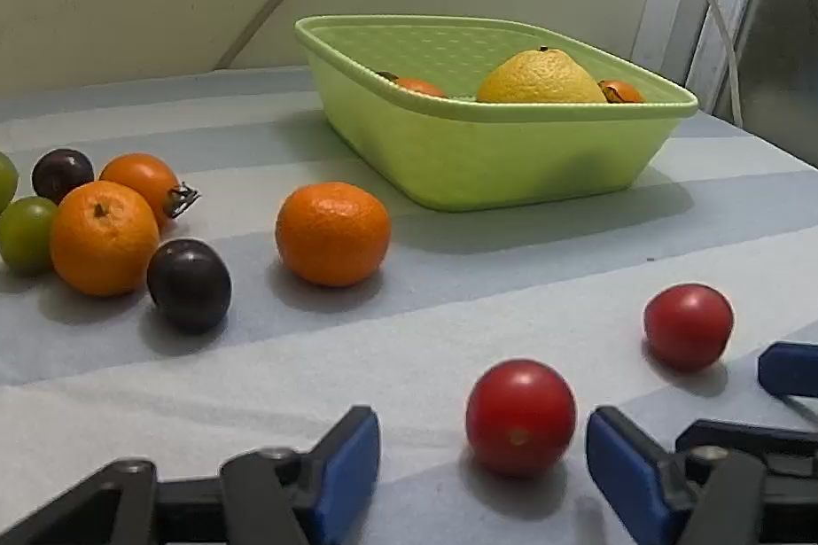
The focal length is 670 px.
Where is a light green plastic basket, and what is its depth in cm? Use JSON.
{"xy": [455, 153], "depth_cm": 25.5}
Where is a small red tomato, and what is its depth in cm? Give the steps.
Pixel: (518, 405)
Edge pixels: (515, 476), (526, 360)
Size in pixels = √((526 - 515)² + (476 - 360)²) = 117 px
Actual size ≈ 2.9 cm
Depth = focal length × actual size / size in pixels = 670 × 2.9 / 117 = 16.6 cm
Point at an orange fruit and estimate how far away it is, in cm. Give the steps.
Pixel: (331, 229)
Edge pixels: (275, 234), (389, 234)
Size in pixels = 389 - 275 = 114 px
Actual size ≈ 3.7 cm
Depth = focal length × actual size / size in pixels = 670 × 3.7 / 114 = 21.7 cm
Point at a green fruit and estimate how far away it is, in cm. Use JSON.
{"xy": [21, 233], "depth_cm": 17.5}
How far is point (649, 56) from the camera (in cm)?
65.8
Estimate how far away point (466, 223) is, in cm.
27.3
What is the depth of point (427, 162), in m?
0.261
